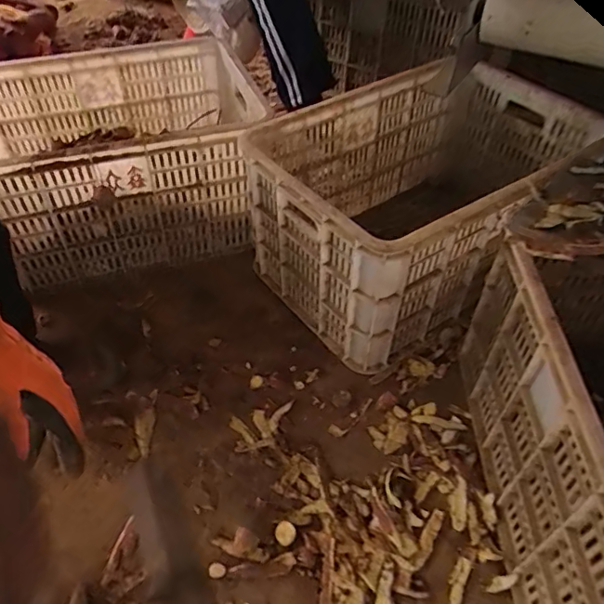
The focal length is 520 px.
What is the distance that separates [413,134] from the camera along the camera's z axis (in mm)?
1089

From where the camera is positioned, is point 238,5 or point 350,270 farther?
point 238,5

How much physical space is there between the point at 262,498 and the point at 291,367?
22.5cm

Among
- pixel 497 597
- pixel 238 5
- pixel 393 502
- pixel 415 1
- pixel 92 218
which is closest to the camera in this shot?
pixel 497 597

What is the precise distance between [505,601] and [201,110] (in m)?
1.097

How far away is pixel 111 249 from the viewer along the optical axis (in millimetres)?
959

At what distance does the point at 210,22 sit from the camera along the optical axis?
1.462m

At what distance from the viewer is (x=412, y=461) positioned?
735 mm

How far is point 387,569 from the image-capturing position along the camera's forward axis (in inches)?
25.14

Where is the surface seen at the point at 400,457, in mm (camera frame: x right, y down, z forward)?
(140, 221, 730)

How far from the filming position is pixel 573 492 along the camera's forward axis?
529 mm

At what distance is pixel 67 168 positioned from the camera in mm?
815

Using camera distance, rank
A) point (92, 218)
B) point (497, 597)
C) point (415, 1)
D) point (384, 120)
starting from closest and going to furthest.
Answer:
1. point (497, 597)
2. point (92, 218)
3. point (384, 120)
4. point (415, 1)

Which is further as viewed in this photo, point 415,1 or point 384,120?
point 415,1

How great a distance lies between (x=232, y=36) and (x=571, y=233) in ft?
3.674

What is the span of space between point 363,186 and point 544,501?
702mm

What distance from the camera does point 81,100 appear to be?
1.076m

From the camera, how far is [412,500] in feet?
2.318

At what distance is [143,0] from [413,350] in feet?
6.480

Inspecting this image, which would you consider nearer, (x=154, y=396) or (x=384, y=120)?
(x=154, y=396)

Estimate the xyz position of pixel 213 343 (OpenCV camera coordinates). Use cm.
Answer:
(-15.3, 7.2, 89.0)

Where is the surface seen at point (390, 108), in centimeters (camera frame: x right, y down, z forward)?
(17.1, -37.5, 102.6)

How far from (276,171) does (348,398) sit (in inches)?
14.39
